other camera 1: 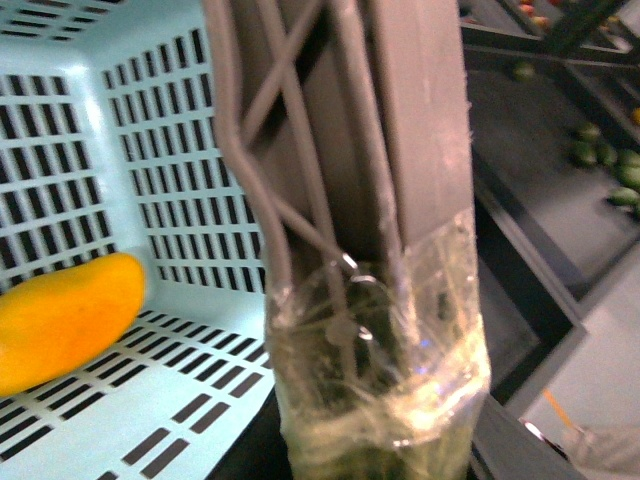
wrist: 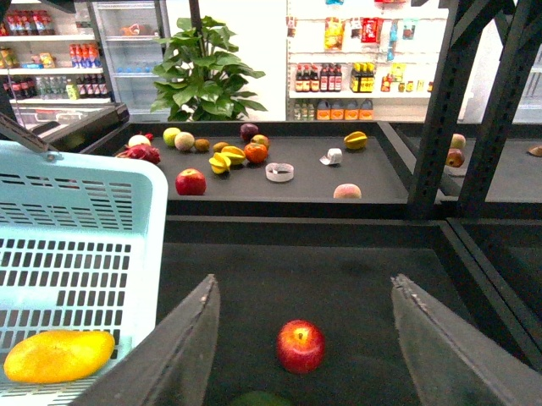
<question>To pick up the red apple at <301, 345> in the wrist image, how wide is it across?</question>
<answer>My estimate is 76mm.</answer>
